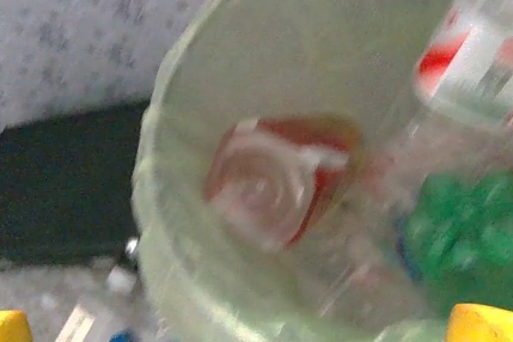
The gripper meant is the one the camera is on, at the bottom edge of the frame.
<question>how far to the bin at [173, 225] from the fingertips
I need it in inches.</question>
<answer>5.7</answer>
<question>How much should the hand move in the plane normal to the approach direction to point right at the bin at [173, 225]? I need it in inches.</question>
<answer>1.2 left, 2.4 down</answer>
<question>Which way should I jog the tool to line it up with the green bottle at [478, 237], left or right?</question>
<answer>right</answer>
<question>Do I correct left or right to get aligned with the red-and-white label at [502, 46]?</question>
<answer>right</answer>
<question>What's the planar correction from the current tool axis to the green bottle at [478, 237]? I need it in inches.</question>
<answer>4.2 right, 1.9 down</answer>
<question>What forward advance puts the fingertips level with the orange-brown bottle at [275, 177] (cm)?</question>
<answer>15.7</answer>
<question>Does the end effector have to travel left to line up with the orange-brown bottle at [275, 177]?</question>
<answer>No</answer>
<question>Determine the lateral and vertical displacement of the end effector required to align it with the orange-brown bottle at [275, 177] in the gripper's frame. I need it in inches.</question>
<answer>0.9 right, 1.9 down</answer>
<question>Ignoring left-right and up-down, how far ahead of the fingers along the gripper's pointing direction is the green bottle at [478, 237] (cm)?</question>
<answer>9.7</answer>
